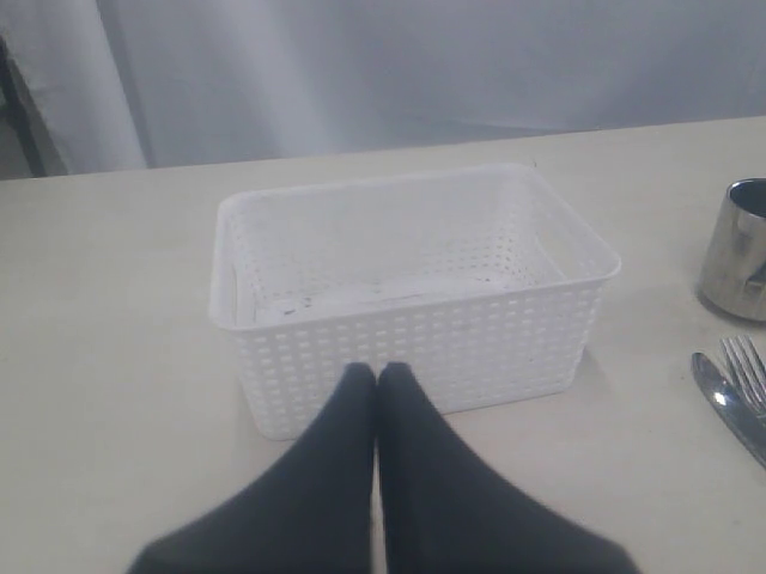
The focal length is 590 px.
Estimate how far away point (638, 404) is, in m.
0.349
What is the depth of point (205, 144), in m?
0.807
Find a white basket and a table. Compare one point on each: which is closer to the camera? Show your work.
White basket: pixel (407, 347), depth ≈ 30.7 cm
Table: pixel (109, 360), depth ≈ 40.7 cm
Depths: 30.7 < 40.7
Answer: white basket
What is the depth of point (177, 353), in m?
0.408
